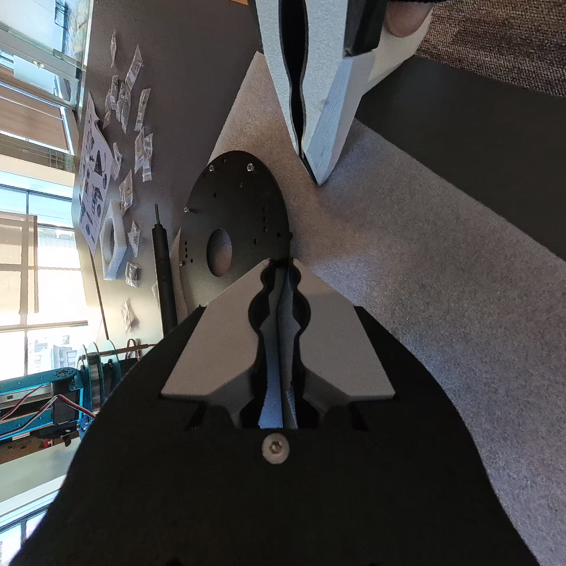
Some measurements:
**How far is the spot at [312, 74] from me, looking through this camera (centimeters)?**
Approximately 9 centimeters.

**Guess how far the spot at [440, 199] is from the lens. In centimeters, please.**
Estimated at 10 centimeters.

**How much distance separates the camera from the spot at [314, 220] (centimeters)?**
15 centimeters, roughly.

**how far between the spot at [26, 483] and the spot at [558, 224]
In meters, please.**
Estimated: 4.17 meters.

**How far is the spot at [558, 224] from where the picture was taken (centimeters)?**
That's 8 centimeters.

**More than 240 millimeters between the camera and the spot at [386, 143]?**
no

